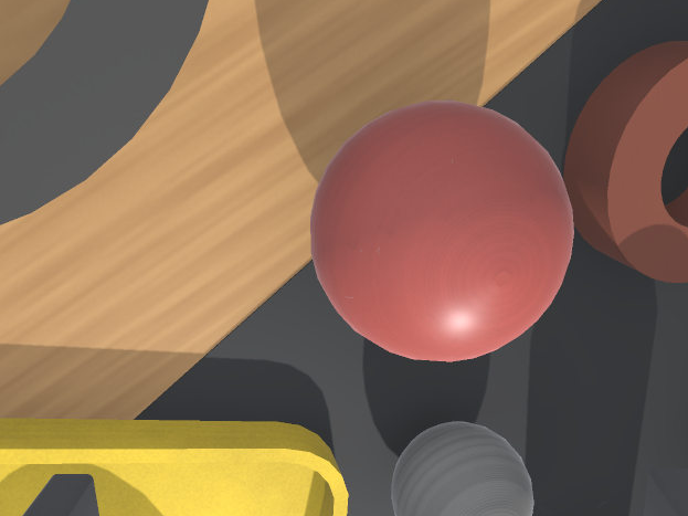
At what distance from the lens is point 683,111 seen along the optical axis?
160 mm

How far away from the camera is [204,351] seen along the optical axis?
0.547ft

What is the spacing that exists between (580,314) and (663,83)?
0.07 metres

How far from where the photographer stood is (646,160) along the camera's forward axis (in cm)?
16.2

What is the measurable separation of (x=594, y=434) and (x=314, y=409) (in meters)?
0.10

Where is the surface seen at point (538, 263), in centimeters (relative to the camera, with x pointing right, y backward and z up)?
(3.6, -11.8, -0.1)

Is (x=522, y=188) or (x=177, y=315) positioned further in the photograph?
(x=177, y=315)

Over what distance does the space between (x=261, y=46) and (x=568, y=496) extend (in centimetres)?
18.3

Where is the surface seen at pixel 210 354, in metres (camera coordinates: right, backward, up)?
(-0.035, -0.167, -0.025)

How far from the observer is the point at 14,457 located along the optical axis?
14.8cm

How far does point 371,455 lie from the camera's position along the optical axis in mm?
194

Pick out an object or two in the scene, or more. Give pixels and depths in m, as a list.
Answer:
- ball (441, 231): 0.113 m

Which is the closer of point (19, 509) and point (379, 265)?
point (379, 265)

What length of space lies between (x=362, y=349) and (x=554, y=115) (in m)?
0.08

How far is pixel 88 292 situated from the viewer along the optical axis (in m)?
0.15

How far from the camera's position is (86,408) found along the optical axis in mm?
163

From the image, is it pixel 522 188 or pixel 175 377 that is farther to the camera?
pixel 175 377

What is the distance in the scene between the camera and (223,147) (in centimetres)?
15.0
